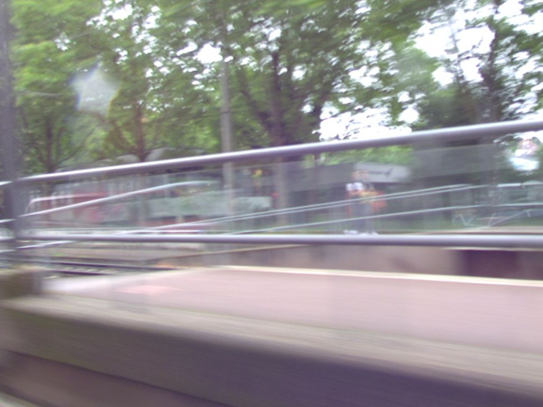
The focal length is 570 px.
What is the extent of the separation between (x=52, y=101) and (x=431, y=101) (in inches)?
645

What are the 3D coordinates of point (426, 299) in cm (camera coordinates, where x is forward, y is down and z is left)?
(405, 67, -112)

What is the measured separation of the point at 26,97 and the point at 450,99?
17634mm

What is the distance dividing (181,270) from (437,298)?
43.5ft

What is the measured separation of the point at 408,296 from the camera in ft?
13.7

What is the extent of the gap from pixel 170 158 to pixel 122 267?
115ft

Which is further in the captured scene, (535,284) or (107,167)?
(107,167)

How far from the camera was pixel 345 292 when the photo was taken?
457 centimetres

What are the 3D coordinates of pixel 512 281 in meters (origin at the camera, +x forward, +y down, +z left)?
(10.92, 1.49, -4.71)

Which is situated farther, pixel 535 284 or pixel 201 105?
pixel 201 105

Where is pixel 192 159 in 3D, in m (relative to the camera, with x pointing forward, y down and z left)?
(38.06, -2.76, 5.11)

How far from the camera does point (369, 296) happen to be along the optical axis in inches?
172

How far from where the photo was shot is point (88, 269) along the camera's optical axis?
18877mm

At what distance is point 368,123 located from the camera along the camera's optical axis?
40.8 m

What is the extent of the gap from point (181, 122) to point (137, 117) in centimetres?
801

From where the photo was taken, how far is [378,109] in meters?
38.2

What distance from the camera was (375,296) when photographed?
14.2 ft

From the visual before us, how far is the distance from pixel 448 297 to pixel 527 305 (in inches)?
24.6

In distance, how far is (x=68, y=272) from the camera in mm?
18544

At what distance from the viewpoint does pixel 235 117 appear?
29.2 metres
